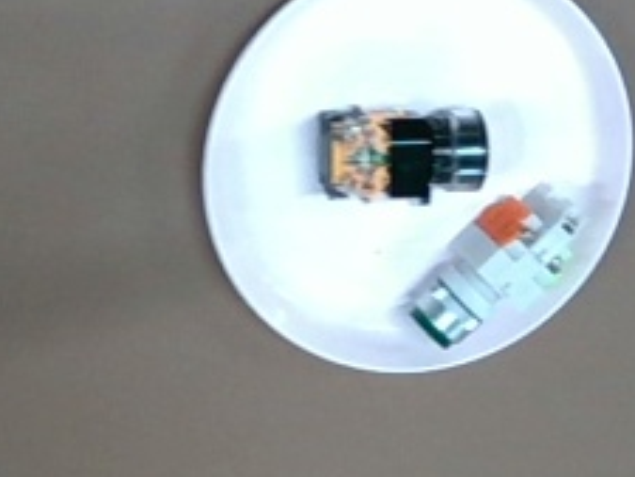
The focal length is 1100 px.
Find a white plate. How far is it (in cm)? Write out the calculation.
Position in the image: (419, 26)
Edges: (204, 160), (630, 160)
Apparent span = 630 - 204 = 426 px
Actual span ≈ 18.8 cm
Depth = focal length · actual span / apparent span = 1100 · 18.8 / 426 = 48.5 cm
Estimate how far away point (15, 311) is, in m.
0.48
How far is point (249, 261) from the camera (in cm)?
47.7
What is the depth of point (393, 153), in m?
0.45
